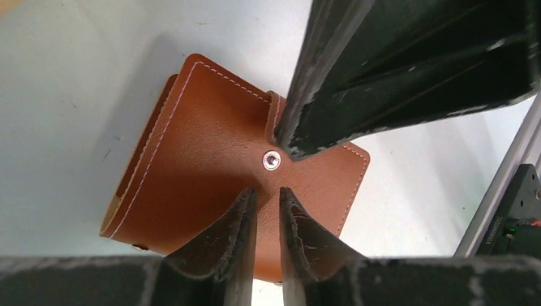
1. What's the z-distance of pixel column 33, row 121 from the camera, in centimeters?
It's about 12.5 cm away.
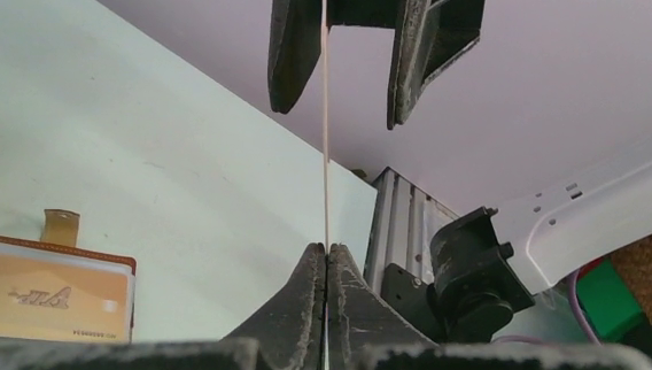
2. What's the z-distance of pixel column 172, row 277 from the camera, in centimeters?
It's about 38.1 cm away.
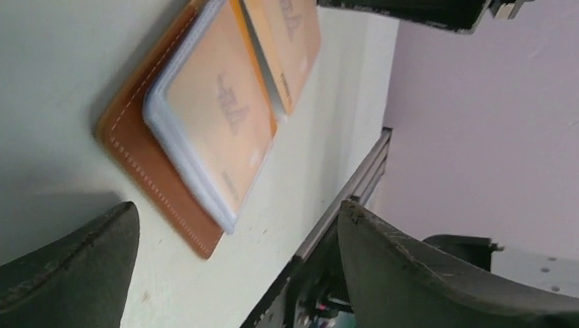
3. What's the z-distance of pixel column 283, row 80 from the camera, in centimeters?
It's about 21.2 cm away.
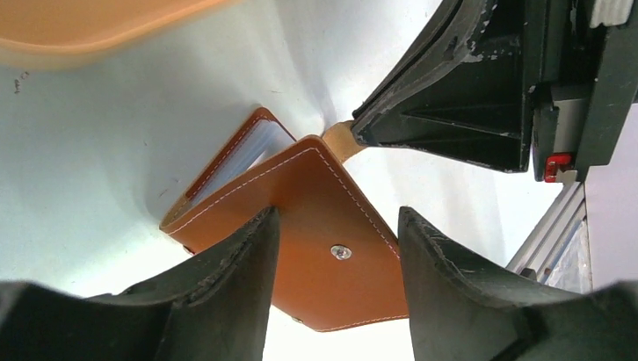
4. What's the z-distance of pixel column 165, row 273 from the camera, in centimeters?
It's about 8.7 cm away.
